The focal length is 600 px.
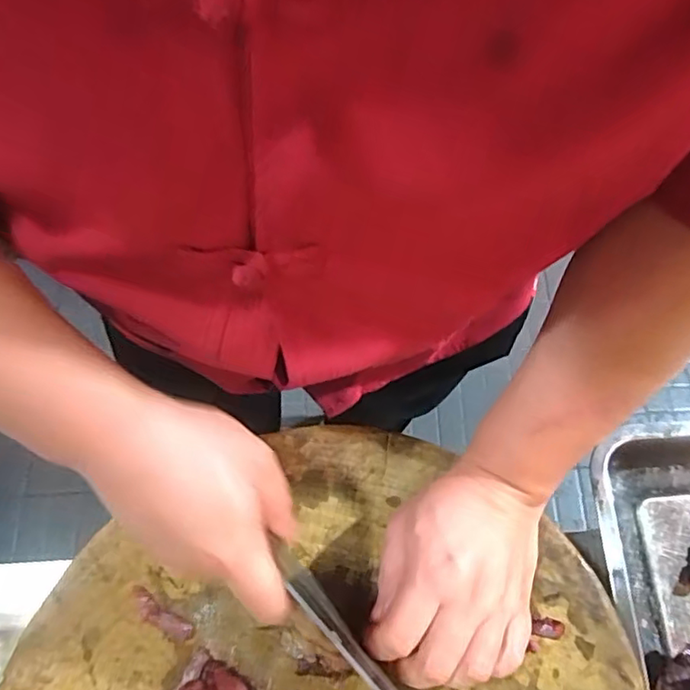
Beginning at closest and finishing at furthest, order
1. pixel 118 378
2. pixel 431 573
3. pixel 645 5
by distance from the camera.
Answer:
pixel 645 5, pixel 118 378, pixel 431 573

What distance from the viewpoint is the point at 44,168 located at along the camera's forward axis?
22.7 cm

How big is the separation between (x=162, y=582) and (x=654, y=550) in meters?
0.377

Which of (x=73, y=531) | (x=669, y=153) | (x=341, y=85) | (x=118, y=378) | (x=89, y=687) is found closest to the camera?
(x=341, y=85)

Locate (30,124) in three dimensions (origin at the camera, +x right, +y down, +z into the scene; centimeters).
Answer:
(-10.0, -7.0, 20.9)

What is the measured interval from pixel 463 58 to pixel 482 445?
0.768 ft

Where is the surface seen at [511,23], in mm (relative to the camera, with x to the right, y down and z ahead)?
(50, -95, 183)

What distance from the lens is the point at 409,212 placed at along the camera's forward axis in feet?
0.843

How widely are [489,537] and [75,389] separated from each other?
0.239m

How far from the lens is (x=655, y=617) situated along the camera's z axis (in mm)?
441

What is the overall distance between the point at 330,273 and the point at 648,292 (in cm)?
15.9

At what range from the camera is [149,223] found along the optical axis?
248 mm

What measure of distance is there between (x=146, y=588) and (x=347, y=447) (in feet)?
0.539

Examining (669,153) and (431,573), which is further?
(431,573)

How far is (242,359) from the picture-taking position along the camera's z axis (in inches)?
12.19

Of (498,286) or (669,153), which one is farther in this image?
(498,286)

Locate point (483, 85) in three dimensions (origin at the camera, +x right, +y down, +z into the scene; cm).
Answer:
(4.6, -8.5, 20.3)

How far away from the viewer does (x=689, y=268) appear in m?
0.278

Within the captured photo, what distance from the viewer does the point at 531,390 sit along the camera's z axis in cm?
34.3

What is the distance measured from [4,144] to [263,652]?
32.6 centimetres

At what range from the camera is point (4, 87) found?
19.8 cm

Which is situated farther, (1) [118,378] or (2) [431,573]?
(2) [431,573]

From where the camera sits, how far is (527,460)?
0.339 m
